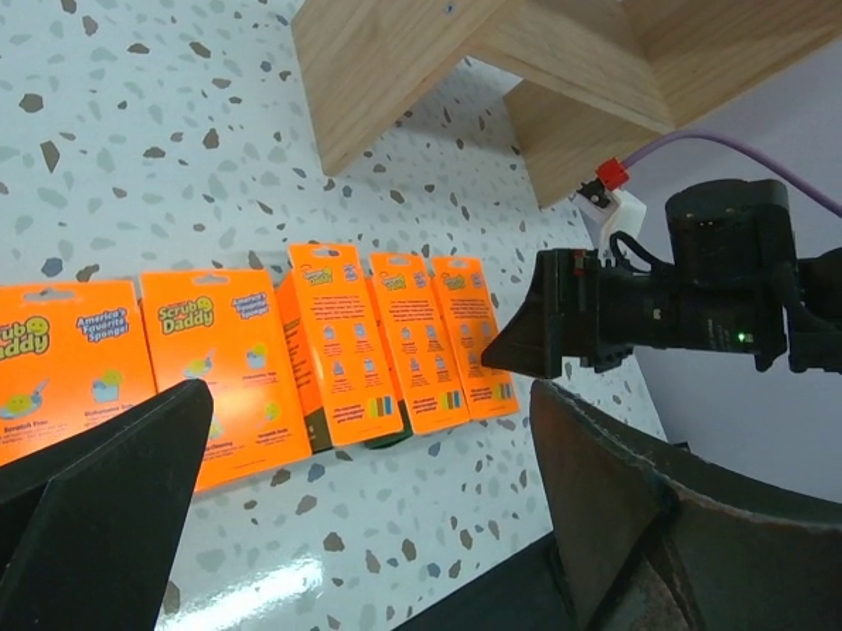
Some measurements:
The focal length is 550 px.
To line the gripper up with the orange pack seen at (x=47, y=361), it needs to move 19.9 cm left.
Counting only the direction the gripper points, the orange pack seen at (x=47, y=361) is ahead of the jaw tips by 10.8 cm.
